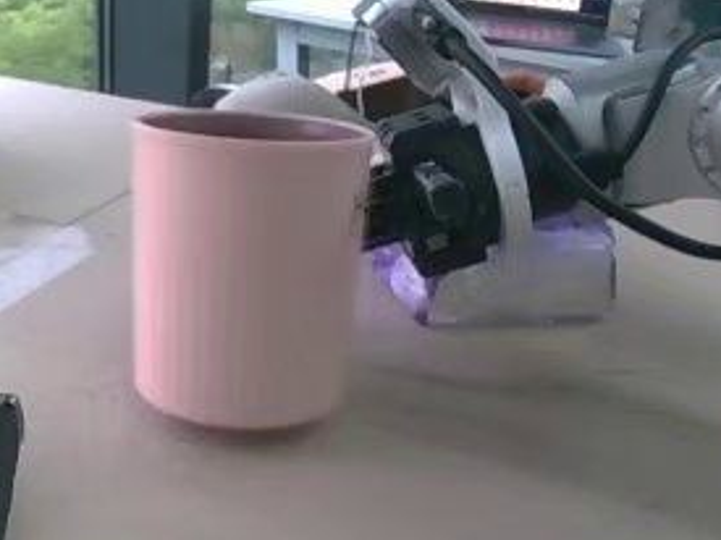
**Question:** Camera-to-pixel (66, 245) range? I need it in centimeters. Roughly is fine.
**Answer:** 49

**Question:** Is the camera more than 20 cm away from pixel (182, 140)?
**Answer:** yes

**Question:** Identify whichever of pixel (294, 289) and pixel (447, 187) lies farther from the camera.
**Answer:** pixel (447, 187)

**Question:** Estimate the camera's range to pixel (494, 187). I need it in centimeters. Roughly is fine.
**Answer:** 38

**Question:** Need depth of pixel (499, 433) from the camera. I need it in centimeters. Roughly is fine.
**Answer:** 36

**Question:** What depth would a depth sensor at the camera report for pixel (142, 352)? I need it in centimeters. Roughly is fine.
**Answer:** 34

